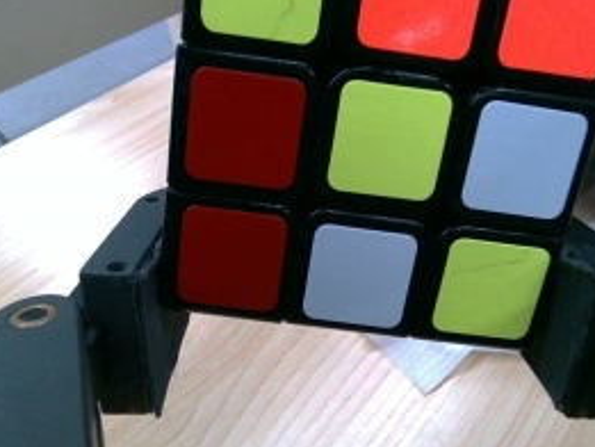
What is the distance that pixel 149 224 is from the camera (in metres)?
0.09

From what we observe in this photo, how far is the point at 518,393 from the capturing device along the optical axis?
200 millimetres

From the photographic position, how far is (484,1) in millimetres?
67

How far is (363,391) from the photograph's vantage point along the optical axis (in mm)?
211

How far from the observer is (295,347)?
0.759ft

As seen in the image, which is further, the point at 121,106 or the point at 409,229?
the point at 121,106

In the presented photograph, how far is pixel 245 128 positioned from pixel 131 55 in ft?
8.06

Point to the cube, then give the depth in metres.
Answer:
[386, 133], 0.074 metres

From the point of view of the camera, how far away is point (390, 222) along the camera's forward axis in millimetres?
78

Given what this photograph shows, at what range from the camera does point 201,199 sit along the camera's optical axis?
0.08m

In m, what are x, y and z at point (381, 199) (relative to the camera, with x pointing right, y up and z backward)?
(0.013, 0.004, -0.077)

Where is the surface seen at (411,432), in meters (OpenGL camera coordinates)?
(0.044, -0.081, -0.195)

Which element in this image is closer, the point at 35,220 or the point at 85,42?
the point at 35,220

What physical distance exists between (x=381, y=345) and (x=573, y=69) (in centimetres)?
17.5

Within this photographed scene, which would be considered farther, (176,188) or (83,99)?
(83,99)

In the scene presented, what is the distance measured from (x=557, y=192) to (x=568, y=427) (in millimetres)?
152

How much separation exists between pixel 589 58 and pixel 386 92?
28mm

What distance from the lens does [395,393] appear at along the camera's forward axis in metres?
0.21
